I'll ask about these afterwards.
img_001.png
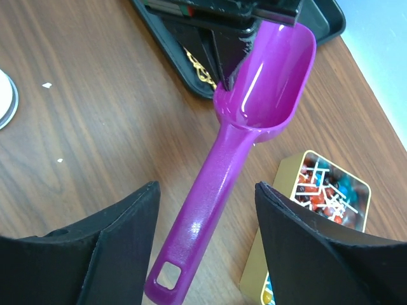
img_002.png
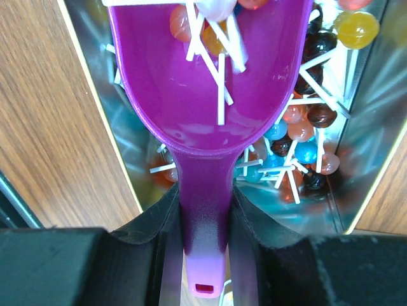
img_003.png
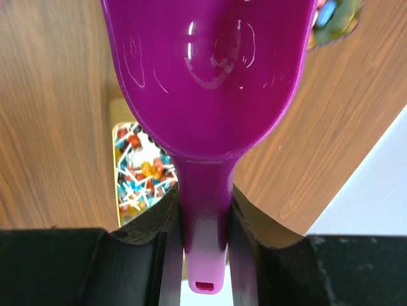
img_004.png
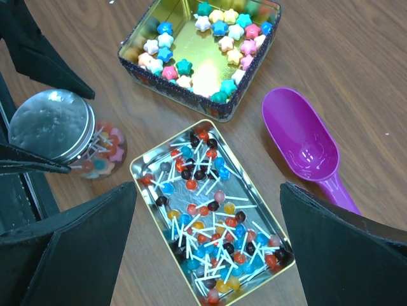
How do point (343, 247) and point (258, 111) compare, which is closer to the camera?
Point (343, 247).
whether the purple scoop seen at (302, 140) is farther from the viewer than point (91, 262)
Yes.
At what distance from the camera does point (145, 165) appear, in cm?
~32.5 cm.
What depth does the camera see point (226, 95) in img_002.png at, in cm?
~9.8 cm.
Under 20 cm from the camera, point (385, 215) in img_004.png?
No.
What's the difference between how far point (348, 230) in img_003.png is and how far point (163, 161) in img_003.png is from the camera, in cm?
~28.0 cm.
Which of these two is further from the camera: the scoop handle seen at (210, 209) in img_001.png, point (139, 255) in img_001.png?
The scoop handle seen at (210, 209) in img_001.png.
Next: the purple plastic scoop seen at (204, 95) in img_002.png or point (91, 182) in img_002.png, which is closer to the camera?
The purple plastic scoop seen at (204, 95) in img_002.png.
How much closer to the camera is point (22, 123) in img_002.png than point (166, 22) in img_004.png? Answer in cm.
20.4 cm.
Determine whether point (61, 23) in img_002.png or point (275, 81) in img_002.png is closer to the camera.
Point (275, 81) in img_002.png.
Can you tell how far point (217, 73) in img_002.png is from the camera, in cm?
~9.7 cm.
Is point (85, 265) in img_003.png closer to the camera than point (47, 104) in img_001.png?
Yes.
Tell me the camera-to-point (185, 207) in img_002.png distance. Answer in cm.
~10.8 cm.
